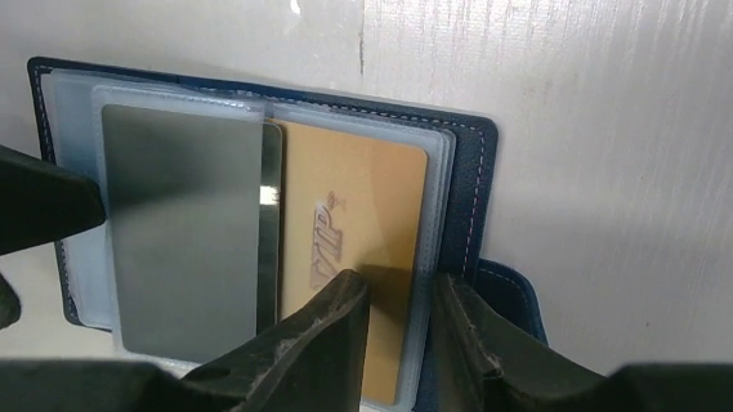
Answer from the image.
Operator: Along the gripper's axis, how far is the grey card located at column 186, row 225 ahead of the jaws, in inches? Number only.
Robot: 0.8
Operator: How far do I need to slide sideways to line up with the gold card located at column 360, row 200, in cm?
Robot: left: 1.2
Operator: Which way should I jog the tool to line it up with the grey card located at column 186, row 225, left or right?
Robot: left
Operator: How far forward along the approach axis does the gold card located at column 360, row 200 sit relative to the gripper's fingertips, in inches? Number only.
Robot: 0.6
